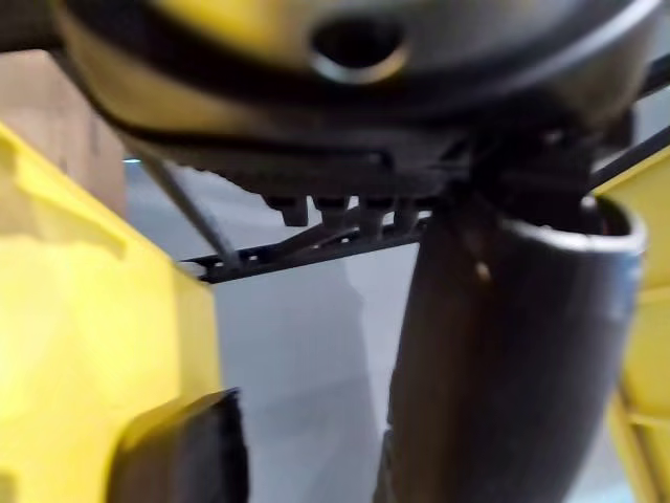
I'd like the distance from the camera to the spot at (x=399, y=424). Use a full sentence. The image puts the spot at (x=399, y=424) at a depth of 0.075 m.
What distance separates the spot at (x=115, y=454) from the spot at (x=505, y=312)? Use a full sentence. The spot at (x=505, y=312) lies at a distance from the spot at (x=115, y=454) of about 0.246 m.
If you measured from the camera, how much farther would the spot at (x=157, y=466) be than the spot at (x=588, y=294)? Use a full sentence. The spot at (x=157, y=466) is more remote from the camera than the spot at (x=588, y=294) by 0.146 m.
